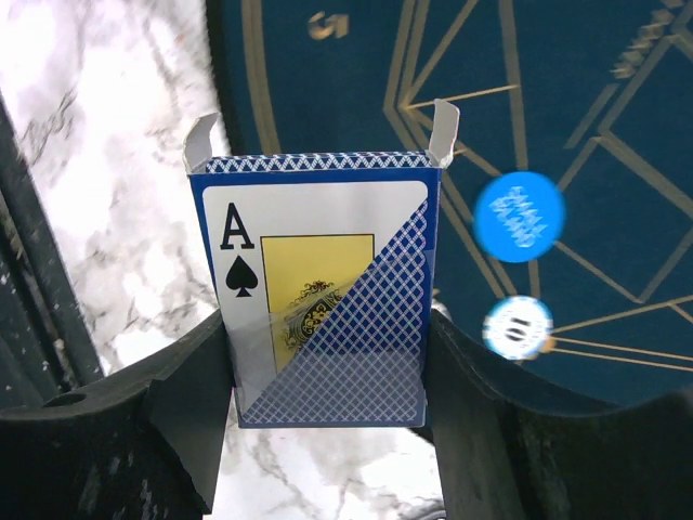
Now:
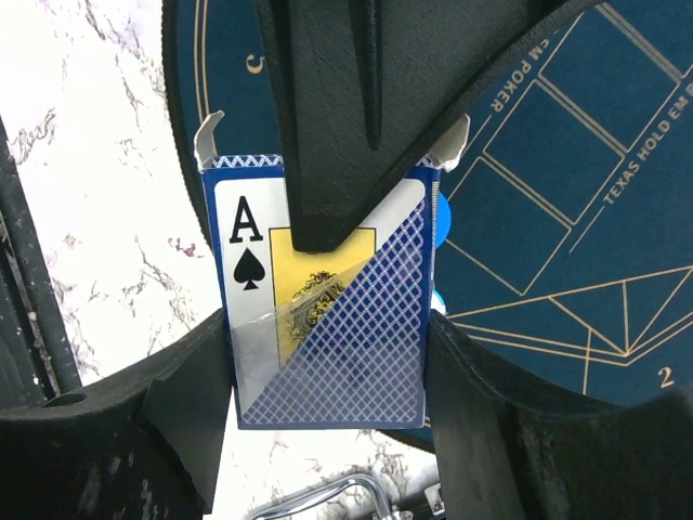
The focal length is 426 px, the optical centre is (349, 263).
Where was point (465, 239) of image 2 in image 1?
[577, 240]
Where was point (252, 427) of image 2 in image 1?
on the gripper
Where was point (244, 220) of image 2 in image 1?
moved
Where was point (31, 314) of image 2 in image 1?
[58, 342]
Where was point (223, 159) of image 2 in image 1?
moved
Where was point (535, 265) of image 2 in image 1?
[656, 268]
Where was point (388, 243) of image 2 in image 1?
moved
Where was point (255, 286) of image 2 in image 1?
moved
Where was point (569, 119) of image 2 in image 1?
out of view
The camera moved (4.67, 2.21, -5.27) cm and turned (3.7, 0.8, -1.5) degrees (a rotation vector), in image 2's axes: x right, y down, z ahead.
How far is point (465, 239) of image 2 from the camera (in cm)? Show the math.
Match in image 1: (577, 240)
Lens distortion: small
Without the rotation = (577, 240) rotated by (-3.7, -0.8, 1.5) degrees = (569, 273)
Disparity in x = 569 - 465 = 104 px
Pixels from centre = 569 - 349 = 220 px
Depth = (focal length * move right - pixels from centre * move ahead) / disparity = (426 * 4.67 - 220 * (-5.27)) / 104 = (1989.42 - (-1159.4)) / 104 = 3148.82 / 104 = 30.3 cm
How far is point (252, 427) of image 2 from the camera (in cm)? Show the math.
Match in image 1: it moves with the camera, so can't triangulate
Depth by eye ~ 11.3 cm
